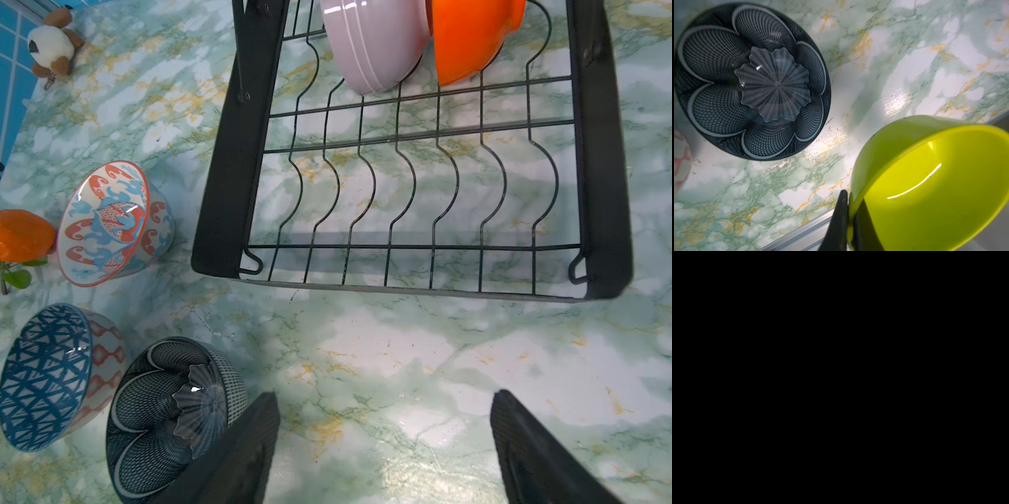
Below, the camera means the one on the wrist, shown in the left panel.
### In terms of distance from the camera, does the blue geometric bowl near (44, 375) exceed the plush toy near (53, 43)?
no

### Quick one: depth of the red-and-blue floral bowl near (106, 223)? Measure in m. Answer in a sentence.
The distance from the camera to the red-and-blue floral bowl near (106, 223) is 0.364 meters.

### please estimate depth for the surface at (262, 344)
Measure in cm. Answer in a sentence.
From the lens, the surface at (262, 344) is about 27.8 centimeters away.

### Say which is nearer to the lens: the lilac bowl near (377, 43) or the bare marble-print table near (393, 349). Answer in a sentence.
Between the bare marble-print table near (393, 349) and the lilac bowl near (377, 43), the nearer to the camera turns out to be the lilac bowl.

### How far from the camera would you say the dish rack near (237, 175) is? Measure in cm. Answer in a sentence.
The dish rack near (237, 175) has a depth from the camera of 27.0 centimeters.

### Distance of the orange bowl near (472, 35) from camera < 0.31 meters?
yes

